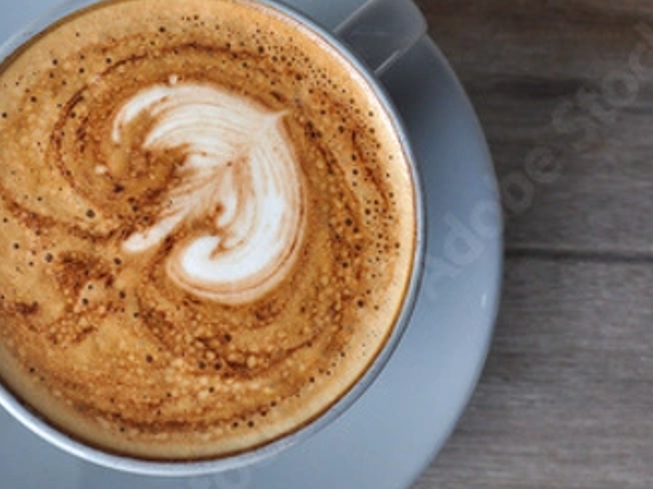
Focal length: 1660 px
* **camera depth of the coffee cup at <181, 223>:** 35 cm
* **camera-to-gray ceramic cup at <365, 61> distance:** 35 cm
